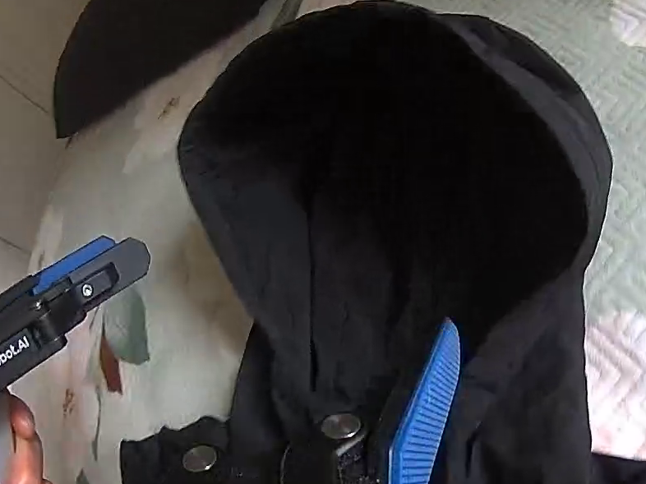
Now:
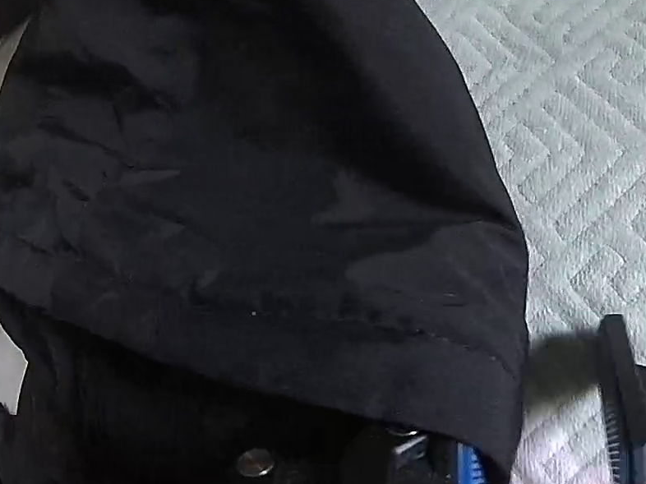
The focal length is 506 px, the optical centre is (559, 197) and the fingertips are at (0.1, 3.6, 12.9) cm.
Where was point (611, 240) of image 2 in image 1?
out of view
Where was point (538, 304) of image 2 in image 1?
[633, 269]
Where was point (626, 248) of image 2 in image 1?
out of view
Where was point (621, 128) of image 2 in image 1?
out of view
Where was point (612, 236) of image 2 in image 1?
out of view
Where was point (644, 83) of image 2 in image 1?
out of view
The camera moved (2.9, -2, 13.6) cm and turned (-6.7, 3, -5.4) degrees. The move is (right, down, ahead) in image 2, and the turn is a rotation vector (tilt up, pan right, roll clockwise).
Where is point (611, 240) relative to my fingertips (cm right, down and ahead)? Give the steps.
Match in image 1: out of view, so can't triangulate
Depth by eye ≈ 14.4 cm
Right of the camera = (x − centre x) × depth / focal length = (611 − 559) × 14.4 / 506 = 1.5 cm
Down from the camera = (y − centre y) × depth / focal length = (240 − 197) × 14.4 / 506 = 1.2 cm
From the fingertips = (right, down, depth) − fingertips = (1.5, 1.2, 14.4) − (0.1, 3.6, 12.9) = (1.4, -2.4, 1.5) cm
Between the fingers? no
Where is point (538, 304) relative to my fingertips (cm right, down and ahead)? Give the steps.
Match in image 1: (633, 269)
Lens distortion: small
Without the rotation = (633, 269) rotated by (6.7, -3, 5.4) degrees = (601, 214)
Disparity in y = 214 − 304 = -90 px
Pixels from centre = 214 − 197 = 17 px
Depth = (focal length × move down − pixels from centre × move ahead) / disparity = (506 × (-2) − 17 × 13.6) / (-90) = (-1012 − 231.2) / (-90) = -1243.2 / (-90) = 13.8 cm
Right of the camera = (x − centre x) × depth / focal length = (538 − 559) × 13.8 / 506 = -0.6 cm
Down from the camera = (y − centre y) × depth / focal length = (304 − 197) × 13.8 / 506 = 2.9 cm
From the fingertips = (right, down, depth) − fingertips = (-0.6, 2.9, 13.8) − (0.1, 3.6, 12.9) = (-0.7, -0.7, 0.9) cm
Between the fingers? maybe
